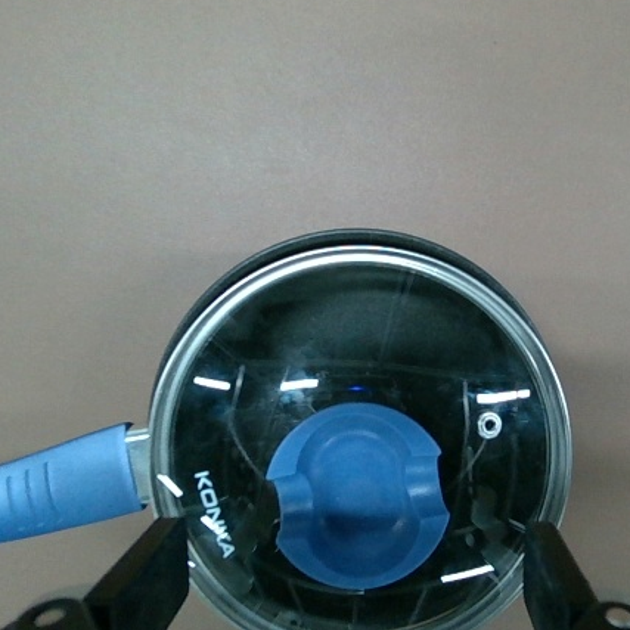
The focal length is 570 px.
Does 0.6 inches of forward motion undershoot the blue knob, in terms of where the gripper's fingertips end up? Reply YES or NO. Answer: YES
Is advancing the gripper 0.7 inches enough to take its fingertips past the lid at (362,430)? Reply YES or NO. Answer: NO
